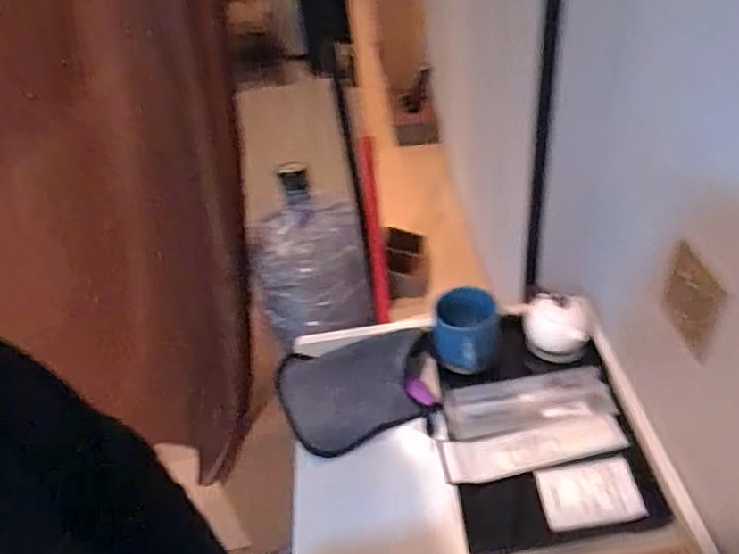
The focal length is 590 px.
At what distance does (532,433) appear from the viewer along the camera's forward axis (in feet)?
1.96

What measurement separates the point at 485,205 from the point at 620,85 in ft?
1.61

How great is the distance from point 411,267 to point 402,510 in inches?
18.90

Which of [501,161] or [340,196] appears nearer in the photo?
[340,196]

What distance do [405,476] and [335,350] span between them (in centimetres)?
19.2

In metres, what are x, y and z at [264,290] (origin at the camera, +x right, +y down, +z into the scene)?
(-0.159, 0.023, 0.953)

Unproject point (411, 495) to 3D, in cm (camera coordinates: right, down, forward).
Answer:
(4.2, 22.1, 57.8)

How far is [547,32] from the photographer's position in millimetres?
586

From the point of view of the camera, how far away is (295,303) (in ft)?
3.13

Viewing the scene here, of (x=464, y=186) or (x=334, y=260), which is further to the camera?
(x=464, y=186)

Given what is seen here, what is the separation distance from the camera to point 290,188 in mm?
929

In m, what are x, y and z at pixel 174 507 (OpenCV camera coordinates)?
(-0.120, 0.143, 0.377)

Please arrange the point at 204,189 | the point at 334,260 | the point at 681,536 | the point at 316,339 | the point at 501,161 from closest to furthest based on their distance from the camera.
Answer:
1. the point at 681,536
2. the point at 316,339
3. the point at 204,189
4. the point at 334,260
5. the point at 501,161

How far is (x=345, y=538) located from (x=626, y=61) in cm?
57.4

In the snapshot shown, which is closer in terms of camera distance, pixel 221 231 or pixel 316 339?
pixel 316 339

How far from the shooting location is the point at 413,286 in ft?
3.18

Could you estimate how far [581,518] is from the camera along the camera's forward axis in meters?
0.51

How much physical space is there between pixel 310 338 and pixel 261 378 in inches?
13.75

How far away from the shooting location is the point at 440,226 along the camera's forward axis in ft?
3.77

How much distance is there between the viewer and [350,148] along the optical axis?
0.92m

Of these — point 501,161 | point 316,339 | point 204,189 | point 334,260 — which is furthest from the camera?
point 501,161

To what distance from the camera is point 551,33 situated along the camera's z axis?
584mm

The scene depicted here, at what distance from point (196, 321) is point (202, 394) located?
143 millimetres
